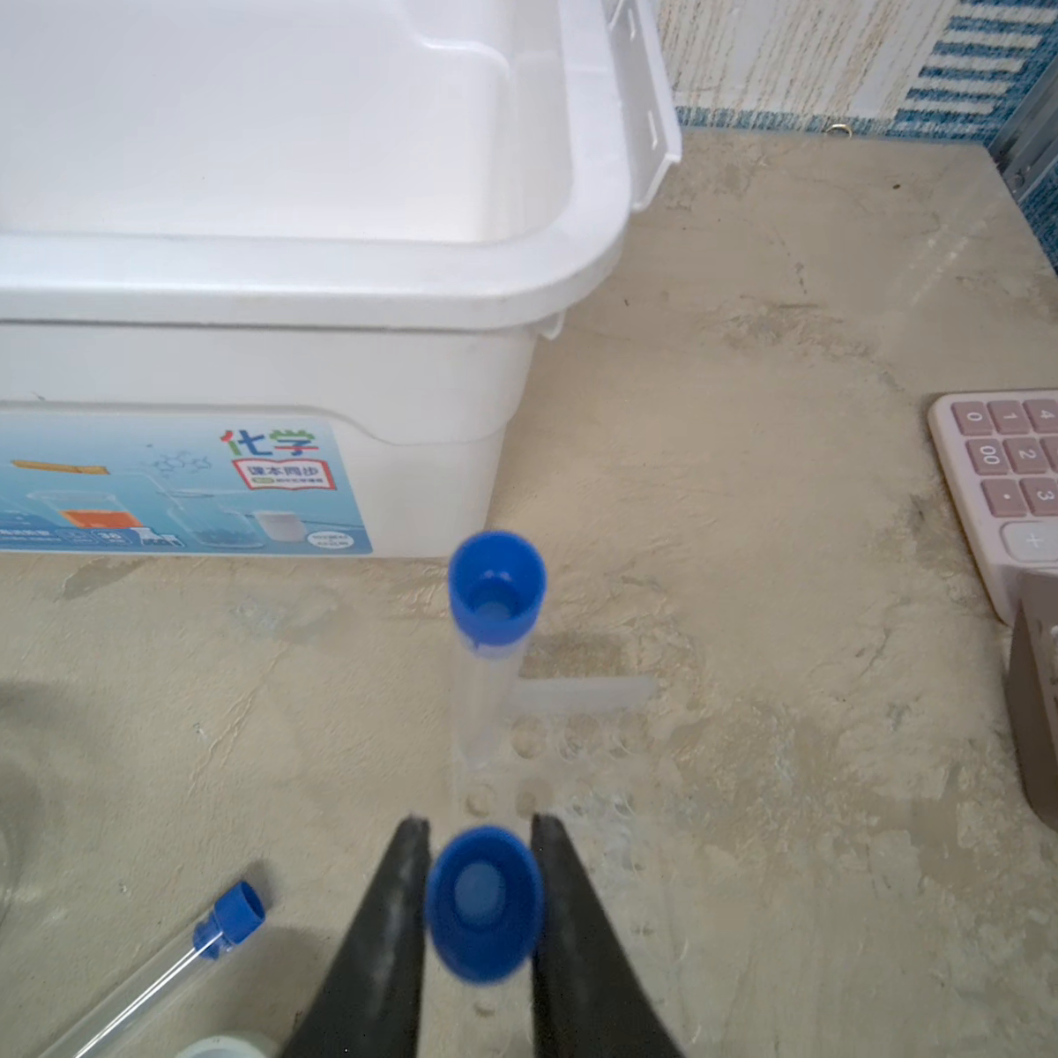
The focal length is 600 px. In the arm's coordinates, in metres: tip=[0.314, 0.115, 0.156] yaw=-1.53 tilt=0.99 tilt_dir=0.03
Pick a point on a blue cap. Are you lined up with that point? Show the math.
Blue cap: at (487, 883)
Spot straight below the gripper: (474, 862)
Gap right in the picture ≈ 0.001 m
Gap up in the picture ≈ -0.002 m
Picture right, in the arm's axes = (cos(yaw), sin(yaw)) = (cos(-1.53), sin(-1.53)) = (0.041, -0.999)
Picture up, in the arm's axes = (-sin(yaw), cos(yaw)) = (0.999, 0.041)
Move = gap right × picture right + gap up × picture up = 0.001 × (0.041, -0.999) + (-0.002) × (0.999, 0.041) = (-0.002, -0.001) m
Target = tip + move = (0.314, 0.115) + (-0.002, -0.001) = (0.312, 0.114) m
Length of the move = √((-0.002)² + (-0.001)²) = 0.002 m
Lined up (within 0.02 m)? 0.002 < 0.02, so yes
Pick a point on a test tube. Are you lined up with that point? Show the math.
Test tube: at (499, 582)
Spot straight below the gripper: (474, 862)
Gap right in the picture ≈ 0.004 m
Gap up in the picture ≈ 0.039 m
Picture right, in the arm's axes = (cos(yaw), sin(yaw)) = (cos(-1.53), sin(-1.53)) = (0.041, -0.999)
Picture up, in the arm's axes = (-sin(yaw), cos(yaw)) = (0.999, 0.041)
Move = gap right × picture right + gap up × picture up = 0.004 × (0.041, -0.999) + 0.039 × (0.999, 0.041) = (0.039, -0.002) m
Target = tip + move = (0.314, 0.115) + (0.039, -0.002) = (0.353, 0.113) m
Length of the move = √(0.039² + (-0.002)²) = 0.039 m
Lined up (within 0.02 m)? 0.039 ≥ 0.02, so no
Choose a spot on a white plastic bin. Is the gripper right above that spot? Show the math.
White plastic bin: at (87, 273)
Spot straight below the gripper: (474, 862)
Gap right in the picture ≈ -0.070 m
Gap up in the picture ≈ 0.087 m
Picture right, in the arm's axes = (cos(yaw), sin(yaw)) = (cos(-1.53), sin(-1.53)) = (0.041, -0.999)
Picture up, in the arm's axes = (-sin(yaw), cos(yaw)) = (0.999, 0.041)
Move = gap right × picture right + gap up × picture up = -0.070 × (0.041, -0.999) + 0.087 × (0.999, 0.041) = (0.084, 0.073) m
Target = tip + move = (0.314, 0.115) + (0.084, 0.073) = (0.398, 0.188) m
Length of the move = √(0.084² + 0.073²) = 0.111 m
Lined up (within 0.02 m)? 0.111 ≥ 0.02, so no
